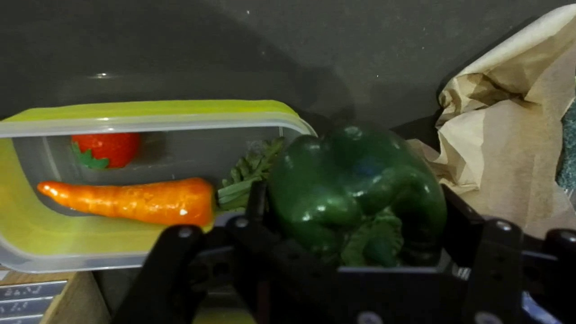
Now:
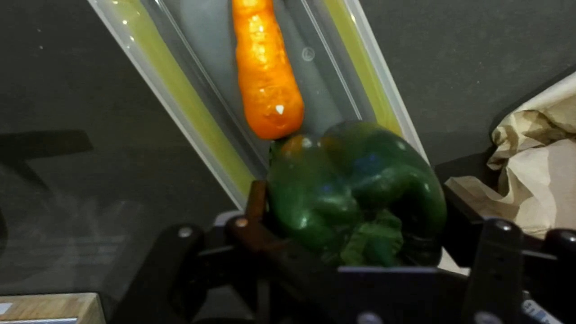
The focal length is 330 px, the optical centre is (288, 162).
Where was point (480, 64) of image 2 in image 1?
[424, 30]
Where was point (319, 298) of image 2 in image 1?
on the gripper
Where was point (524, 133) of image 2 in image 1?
[468, 95]
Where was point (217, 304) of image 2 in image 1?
hidden
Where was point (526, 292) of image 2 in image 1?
on the gripper
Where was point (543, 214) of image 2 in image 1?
[469, 172]
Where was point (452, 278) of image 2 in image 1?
on the gripper
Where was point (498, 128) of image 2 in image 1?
[443, 92]
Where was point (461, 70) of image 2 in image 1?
[406, 37]
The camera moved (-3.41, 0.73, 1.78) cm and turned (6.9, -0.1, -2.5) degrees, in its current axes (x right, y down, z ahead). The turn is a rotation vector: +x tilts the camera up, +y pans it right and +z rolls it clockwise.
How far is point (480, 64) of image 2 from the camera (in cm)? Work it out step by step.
In image 1: (424, 30)
Lens distortion: small
With the camera's turn undone = (424, 30) rotated by (-6.9, 0.1, 2.5) degrees = (424, 80)
Disparity in x = 424 - 480 = -56 px
Pixels from centre = 424 - 288 = 136 px
Depth = (focal length * move right - pixels from centre * move ahead) / disparity = (330 * (-3.41) - 136 * 1.78) / (-56) = (-1125.3 - 242.08) / (-56) = -1367.38 / (-56) = 24.4 cm
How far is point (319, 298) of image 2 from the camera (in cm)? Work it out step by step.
In image 1: it moves with the camera, so can't triangulate
Depth ≈ 7.5 cm
